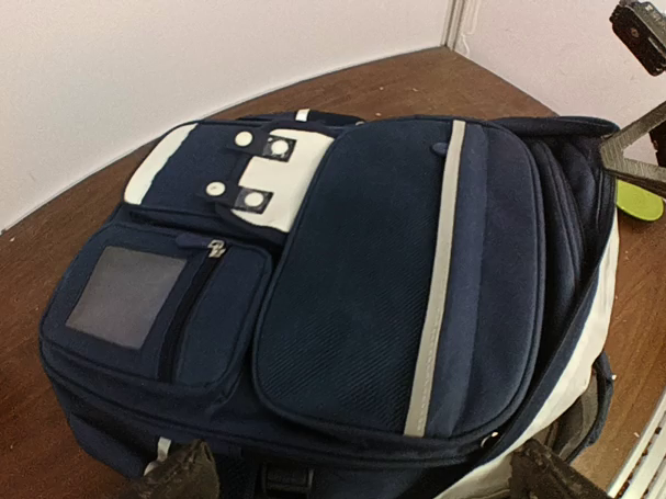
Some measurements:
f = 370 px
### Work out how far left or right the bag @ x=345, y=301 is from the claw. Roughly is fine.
left: 1 cm

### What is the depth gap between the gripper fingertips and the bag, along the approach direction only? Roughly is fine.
12 cm

